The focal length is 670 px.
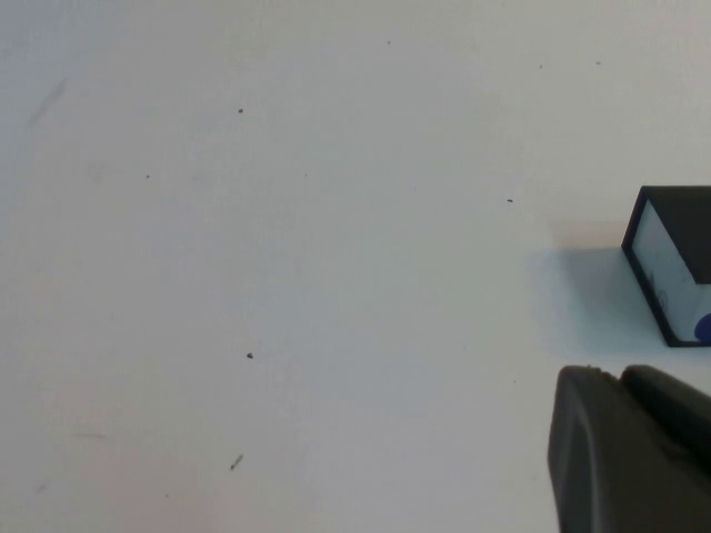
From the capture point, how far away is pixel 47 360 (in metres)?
0.306

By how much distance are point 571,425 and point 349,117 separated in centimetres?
36.7

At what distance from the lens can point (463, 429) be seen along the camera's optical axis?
26.4cm

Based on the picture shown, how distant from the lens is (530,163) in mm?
396

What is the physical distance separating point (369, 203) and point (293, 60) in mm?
185

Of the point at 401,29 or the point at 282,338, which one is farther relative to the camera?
the point at 401,29

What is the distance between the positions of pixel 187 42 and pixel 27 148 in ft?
0.564

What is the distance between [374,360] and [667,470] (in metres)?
0.222

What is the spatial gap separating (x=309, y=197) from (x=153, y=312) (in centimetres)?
11.2

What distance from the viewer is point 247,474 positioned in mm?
256

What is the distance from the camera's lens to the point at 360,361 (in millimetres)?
296

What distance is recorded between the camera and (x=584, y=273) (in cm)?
32.4

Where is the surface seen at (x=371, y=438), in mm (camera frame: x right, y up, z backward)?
(8, -64, -264)

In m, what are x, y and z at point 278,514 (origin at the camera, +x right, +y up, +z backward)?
(-0.026, -0.086, -0.243)

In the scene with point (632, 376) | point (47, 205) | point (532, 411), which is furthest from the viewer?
point (47, 205)

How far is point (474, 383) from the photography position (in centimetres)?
27.9

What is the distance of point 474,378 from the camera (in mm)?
282

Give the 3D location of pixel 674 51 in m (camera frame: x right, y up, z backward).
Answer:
(0.229, 0.159, -0.478)

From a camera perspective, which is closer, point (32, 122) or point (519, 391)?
point (519, 391)

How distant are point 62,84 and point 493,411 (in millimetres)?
379

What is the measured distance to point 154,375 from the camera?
0.297 m

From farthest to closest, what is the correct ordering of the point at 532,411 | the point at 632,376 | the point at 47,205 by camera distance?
the point at 47,205
the point at 532,411
the point at 632,376

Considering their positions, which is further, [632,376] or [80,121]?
[80,121]
